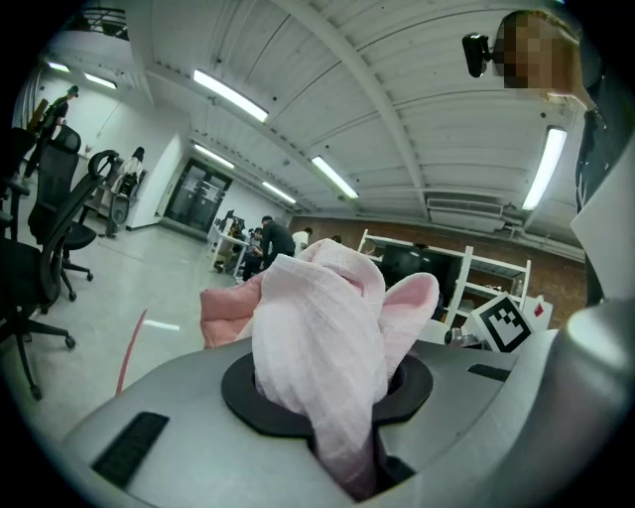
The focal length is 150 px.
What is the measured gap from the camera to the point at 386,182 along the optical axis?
2682mm

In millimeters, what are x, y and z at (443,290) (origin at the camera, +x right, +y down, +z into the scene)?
(1741, 530, 1782)

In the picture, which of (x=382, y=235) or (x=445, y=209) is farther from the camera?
(x=382, y=235)

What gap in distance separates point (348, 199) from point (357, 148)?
1.848 metres

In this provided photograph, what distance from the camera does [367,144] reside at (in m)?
1.981

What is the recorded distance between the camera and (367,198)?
3588 millimetres

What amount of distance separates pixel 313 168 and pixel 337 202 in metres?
1.628

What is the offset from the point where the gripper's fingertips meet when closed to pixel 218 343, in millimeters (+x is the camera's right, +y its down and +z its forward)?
(-488, 369, 446)

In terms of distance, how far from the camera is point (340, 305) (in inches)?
2.80

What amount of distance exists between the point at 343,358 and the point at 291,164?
13.065ft

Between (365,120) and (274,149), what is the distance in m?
2.176

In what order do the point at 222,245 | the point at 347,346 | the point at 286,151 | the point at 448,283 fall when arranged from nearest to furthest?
the point at 347,346
the point at 448,283
the point at 286,151
the point at 222,245

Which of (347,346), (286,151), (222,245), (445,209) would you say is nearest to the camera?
(347,346)

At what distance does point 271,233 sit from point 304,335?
215.7 cm

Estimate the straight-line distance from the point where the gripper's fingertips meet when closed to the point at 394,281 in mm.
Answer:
2538

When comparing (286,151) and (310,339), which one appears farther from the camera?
(286,151)

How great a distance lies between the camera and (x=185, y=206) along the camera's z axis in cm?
374.2

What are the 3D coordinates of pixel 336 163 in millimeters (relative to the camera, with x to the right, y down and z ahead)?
(302, -1816, 2738)

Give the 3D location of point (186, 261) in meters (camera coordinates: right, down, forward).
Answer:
(-2.557, 0.151, 2.258)

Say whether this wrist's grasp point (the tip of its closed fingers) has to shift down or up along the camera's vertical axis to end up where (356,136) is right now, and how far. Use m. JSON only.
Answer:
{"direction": "up", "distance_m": 1.829}

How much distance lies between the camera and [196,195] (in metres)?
3.896

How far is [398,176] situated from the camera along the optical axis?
236.6 cm

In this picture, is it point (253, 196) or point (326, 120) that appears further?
point (253, 196)

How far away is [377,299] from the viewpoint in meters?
0.085

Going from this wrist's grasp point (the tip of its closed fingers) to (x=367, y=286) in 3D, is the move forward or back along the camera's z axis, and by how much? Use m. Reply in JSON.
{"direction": "back", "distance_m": 0.023}

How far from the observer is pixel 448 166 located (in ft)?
5.263

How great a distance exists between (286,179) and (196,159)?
3122mm
